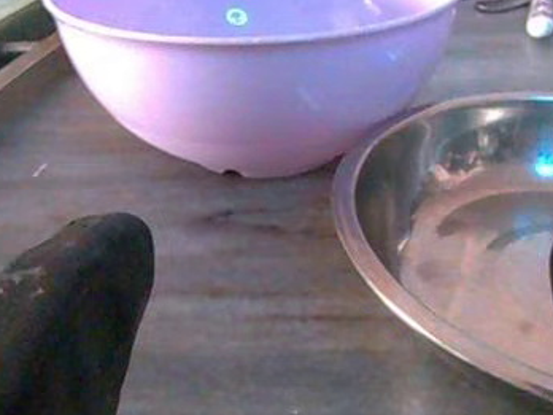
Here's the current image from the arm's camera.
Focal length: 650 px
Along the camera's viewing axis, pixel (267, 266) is 19 cm out.
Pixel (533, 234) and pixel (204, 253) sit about 10 cm from each other.
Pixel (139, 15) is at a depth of 26 cm.
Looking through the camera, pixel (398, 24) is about 17 cm away.
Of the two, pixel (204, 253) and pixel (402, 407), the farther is pixel (204, 253).
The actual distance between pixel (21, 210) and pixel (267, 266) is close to 9 cm.
